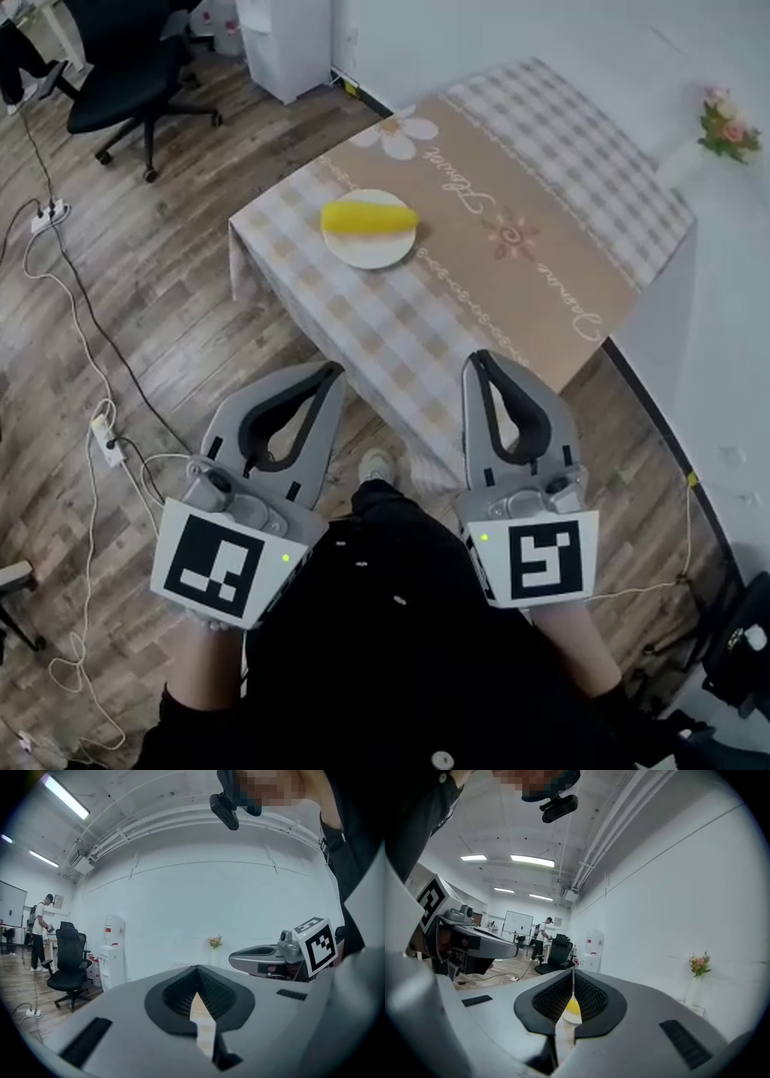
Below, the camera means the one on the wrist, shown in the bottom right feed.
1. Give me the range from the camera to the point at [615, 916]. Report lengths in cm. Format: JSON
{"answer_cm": 141}
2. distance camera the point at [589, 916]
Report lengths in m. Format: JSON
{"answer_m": 2.47}
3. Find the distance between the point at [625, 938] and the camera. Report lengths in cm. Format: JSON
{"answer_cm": 111}
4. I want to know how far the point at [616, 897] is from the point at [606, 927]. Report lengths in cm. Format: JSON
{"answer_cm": 57}
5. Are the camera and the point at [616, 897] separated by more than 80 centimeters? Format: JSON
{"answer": true}
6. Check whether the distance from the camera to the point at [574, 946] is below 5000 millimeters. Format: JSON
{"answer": true}
